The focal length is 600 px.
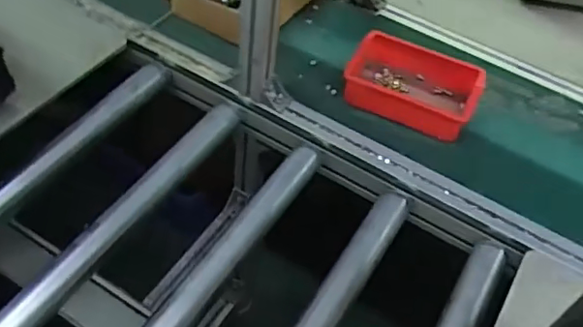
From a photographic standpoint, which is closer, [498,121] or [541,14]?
[498,121]

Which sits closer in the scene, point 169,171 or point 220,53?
point 169,171

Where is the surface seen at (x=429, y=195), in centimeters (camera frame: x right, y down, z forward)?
(20.1, 4.7, 87.6)

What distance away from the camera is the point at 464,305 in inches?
30.14

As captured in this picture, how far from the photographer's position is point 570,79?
3.471 ft

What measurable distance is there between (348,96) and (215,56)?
0.785 feet

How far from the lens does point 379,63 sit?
995 mm

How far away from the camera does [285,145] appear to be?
3.146 ft

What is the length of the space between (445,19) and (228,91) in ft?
1.475

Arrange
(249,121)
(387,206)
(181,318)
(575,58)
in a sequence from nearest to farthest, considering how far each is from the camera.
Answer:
(181,318), (387,206), (249,121), (575,58)

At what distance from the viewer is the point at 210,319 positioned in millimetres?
1329

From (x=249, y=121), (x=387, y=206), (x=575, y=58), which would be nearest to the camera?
(x=387, y=206)

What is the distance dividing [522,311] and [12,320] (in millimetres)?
620

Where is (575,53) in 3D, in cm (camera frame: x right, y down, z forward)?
(52.0, -20.1, 109.7)

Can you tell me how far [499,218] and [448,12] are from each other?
1.524 feet

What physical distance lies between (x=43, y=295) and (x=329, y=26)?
0.658 meters

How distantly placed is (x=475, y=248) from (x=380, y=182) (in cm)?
16.2

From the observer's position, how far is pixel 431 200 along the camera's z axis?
87.4cm

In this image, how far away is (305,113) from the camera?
37.03 inches

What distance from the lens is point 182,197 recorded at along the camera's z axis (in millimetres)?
1454

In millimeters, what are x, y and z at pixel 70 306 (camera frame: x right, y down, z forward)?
(-334, 215, 905)

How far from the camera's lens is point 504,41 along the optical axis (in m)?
1.110
